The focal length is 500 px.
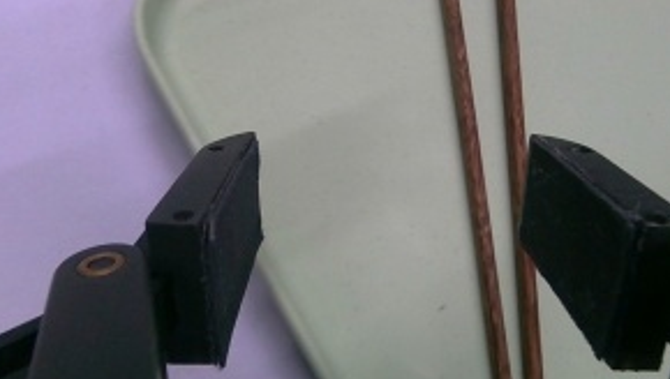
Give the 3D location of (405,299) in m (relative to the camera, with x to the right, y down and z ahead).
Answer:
(0.022, 0.033, 0.155)

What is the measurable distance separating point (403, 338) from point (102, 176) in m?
0.100

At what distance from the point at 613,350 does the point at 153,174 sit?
12.4 cm

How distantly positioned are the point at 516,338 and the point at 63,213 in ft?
0.461

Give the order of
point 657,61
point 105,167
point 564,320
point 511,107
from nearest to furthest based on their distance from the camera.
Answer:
point 105,167 < point 564,320 < point 511,107 < point 657,61

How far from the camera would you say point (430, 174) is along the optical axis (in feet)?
0.563

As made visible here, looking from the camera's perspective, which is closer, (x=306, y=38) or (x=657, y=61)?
(x=306, y=38)

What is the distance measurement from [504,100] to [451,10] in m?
0.042

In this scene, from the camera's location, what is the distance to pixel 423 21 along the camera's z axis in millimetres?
192

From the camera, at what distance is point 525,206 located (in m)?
0.106

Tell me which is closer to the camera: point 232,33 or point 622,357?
point 622,357

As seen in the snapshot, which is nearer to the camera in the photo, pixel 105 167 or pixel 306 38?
pixel 105 167

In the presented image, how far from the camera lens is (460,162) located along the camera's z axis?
176mm

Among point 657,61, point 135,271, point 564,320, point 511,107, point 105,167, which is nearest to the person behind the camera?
point 135,271

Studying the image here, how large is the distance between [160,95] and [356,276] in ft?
0.273

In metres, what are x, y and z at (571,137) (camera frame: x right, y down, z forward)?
(0.093, -0.021, 0.195)

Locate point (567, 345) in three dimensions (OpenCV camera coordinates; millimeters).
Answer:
(76, 51, 165)

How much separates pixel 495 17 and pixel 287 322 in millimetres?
149

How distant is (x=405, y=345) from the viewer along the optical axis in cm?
15.1

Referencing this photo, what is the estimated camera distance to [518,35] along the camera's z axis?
0.204m

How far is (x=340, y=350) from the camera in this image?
14.6 cm

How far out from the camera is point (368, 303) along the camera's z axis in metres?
0.152

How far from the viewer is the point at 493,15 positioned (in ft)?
0.670
